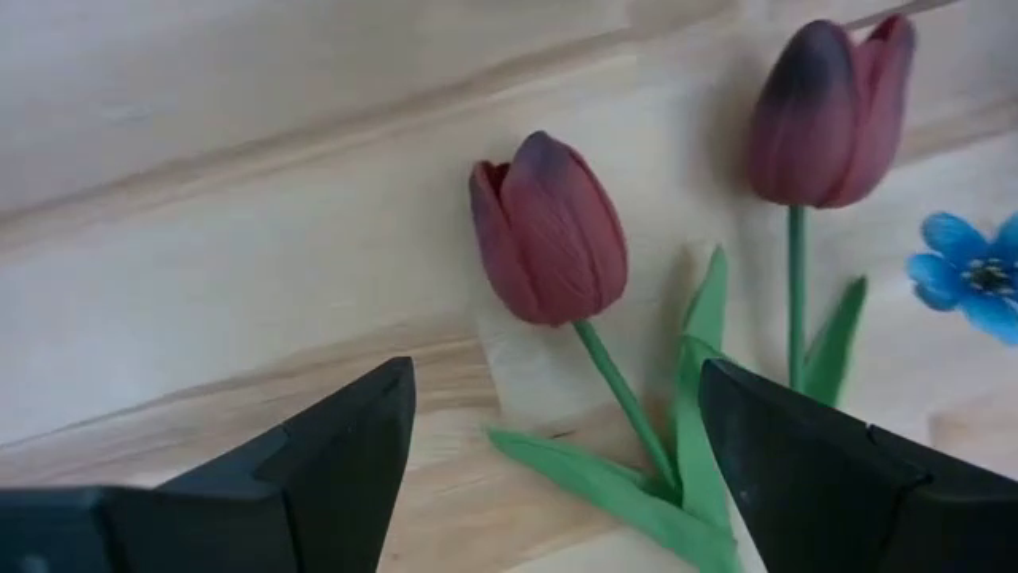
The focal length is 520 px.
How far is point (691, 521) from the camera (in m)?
0.160
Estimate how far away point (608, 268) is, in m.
0.120
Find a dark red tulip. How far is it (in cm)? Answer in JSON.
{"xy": [824, 132], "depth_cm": 11.8}
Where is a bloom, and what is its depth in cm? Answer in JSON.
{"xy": [546, 220], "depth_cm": 11.6}
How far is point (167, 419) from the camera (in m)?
0.138
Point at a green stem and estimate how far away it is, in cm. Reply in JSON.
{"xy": [670, 471], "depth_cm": 15.9}
